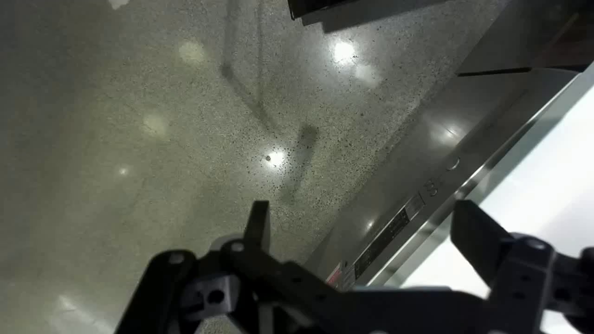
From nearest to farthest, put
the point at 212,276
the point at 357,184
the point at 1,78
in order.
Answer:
1. the point at 212,276
2. the point at 357,184
3. the point at 1,78

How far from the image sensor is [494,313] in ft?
0.250

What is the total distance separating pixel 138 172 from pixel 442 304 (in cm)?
123.4

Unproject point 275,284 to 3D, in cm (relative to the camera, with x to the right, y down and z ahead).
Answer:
(-0.6, 3.0, 8.9)

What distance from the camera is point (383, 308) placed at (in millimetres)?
86

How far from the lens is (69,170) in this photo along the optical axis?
122.5 centimetres

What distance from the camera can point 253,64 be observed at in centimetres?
101.9

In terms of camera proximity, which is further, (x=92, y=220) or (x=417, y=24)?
(x=92, y=220)

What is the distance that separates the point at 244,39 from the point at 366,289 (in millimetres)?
1011

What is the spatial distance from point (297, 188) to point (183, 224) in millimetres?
433

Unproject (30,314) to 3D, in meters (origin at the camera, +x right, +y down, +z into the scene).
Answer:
(-1.136, 0.612, 1.442)

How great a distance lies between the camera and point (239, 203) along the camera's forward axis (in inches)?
45.16

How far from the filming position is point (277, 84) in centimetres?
102.6

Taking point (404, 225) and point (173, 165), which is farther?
point (173, 165)

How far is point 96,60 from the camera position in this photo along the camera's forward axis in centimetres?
110.1

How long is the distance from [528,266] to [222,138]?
1055 mm

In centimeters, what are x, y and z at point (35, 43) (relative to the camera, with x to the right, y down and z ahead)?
(-86.9, -41.5, 112.4)

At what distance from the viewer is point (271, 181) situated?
43.65 inches

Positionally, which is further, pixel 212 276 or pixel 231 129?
pixel 231 129

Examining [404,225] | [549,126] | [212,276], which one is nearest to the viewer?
[212,276]

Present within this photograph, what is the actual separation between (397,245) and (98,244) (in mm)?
1233

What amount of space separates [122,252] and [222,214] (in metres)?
0.442

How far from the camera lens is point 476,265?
0.140 metres
